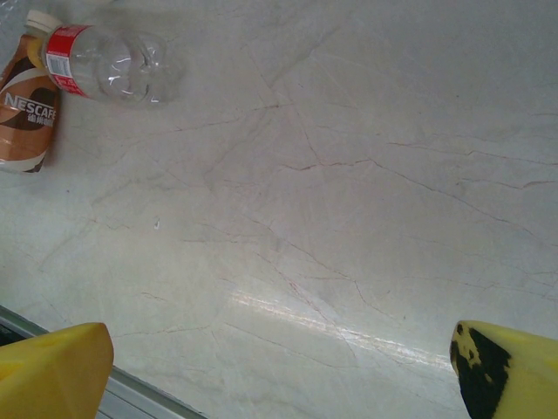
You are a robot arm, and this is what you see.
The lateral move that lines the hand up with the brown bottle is 0.246 m left.
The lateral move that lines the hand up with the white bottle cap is 0.243 m left.
